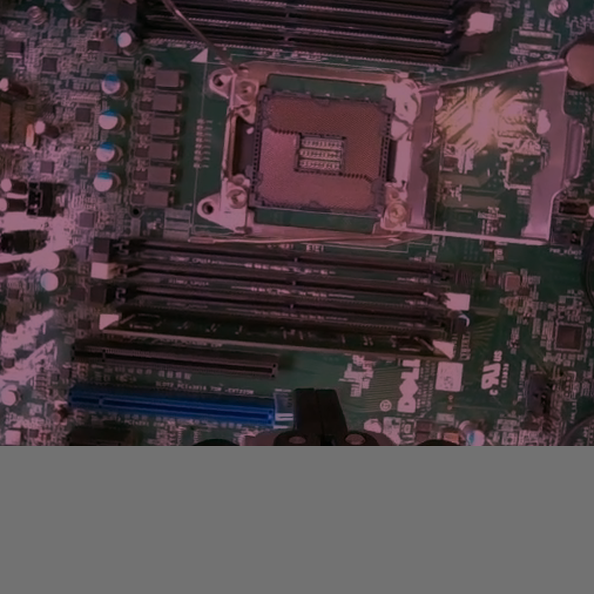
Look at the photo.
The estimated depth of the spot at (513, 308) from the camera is 212 millimetres.
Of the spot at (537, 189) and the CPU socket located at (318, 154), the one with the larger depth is the CPU socket located at (318, 154).
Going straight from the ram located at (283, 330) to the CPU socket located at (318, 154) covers 78 millimetres.
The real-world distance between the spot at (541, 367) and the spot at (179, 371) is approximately 165 millimetres.
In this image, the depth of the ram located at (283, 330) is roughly 195 millimetres.
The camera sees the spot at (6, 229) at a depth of 202 millimetres.
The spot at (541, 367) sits 214 millimetres from the camera.
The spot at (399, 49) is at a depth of 205 millimetres.
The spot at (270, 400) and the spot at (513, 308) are 118 millimetres apart.
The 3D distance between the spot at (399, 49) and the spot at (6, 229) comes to 192 millimetres.
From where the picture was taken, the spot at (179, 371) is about 199 millimetres away.
